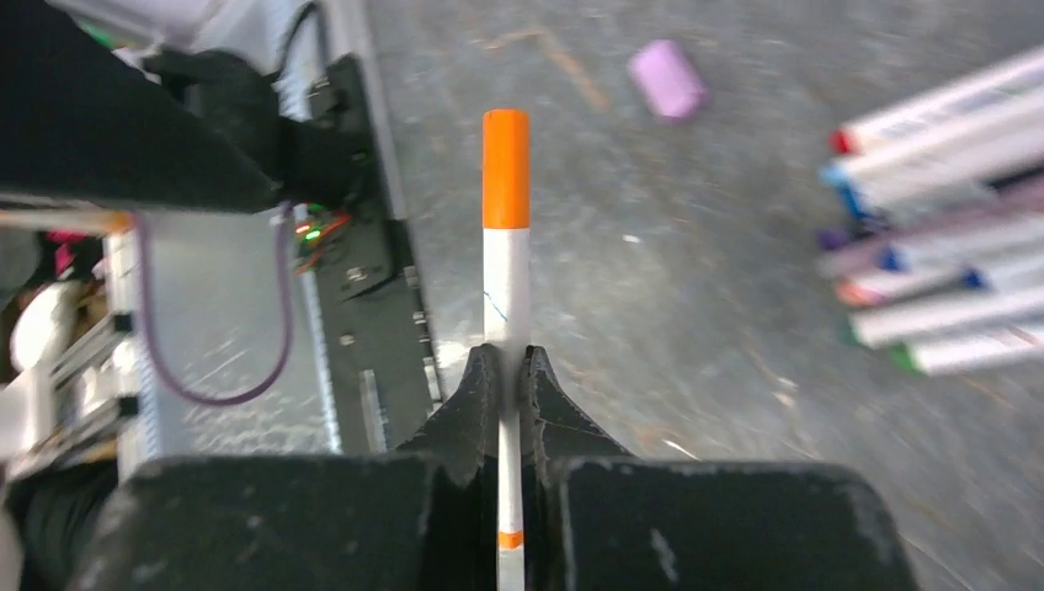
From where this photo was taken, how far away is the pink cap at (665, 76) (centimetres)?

26.9 cm.

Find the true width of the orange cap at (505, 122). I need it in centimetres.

1.1 cm.

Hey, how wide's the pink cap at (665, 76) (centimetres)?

2.5 cm.

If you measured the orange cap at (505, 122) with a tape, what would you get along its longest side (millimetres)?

29 mm.

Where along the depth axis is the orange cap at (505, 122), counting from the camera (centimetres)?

13.0 cm.

